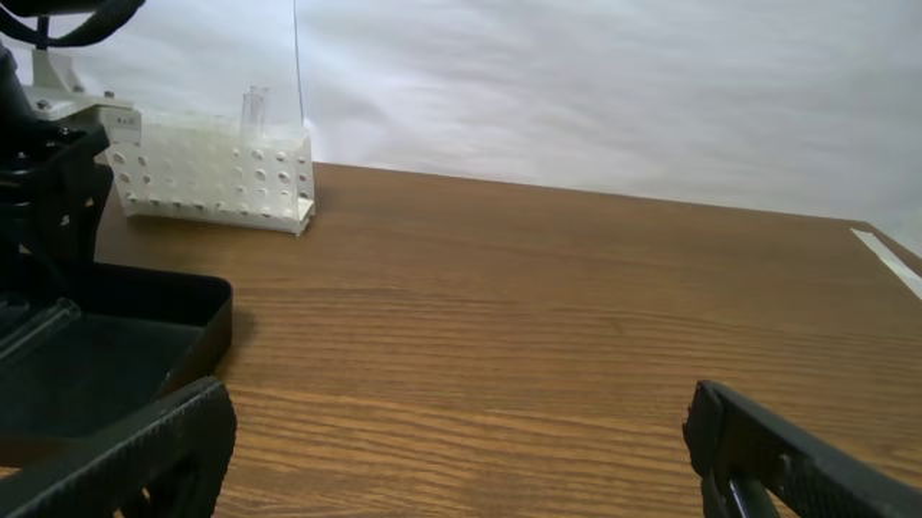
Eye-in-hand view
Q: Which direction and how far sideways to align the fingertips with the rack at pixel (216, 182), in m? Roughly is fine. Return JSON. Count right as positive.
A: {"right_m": -0.24}
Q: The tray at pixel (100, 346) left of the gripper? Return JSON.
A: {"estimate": true}
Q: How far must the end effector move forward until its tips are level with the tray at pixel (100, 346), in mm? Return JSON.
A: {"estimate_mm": 179}
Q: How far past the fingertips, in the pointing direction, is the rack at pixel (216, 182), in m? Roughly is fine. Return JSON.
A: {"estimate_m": 0.36}
